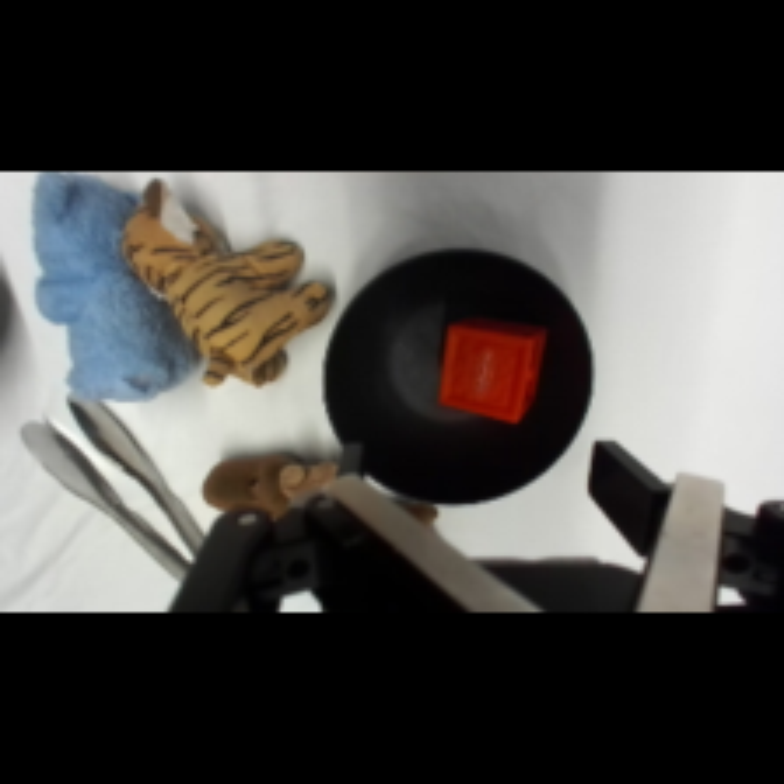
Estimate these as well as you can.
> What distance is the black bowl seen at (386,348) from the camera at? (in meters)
About 0.322 meters from the camera.
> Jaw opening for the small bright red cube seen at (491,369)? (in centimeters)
roughly 6.2 centimeters
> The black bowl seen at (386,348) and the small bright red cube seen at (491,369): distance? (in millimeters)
Looks like 83 millimeters.
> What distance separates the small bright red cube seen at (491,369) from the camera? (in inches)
11.2 inches from the camera.
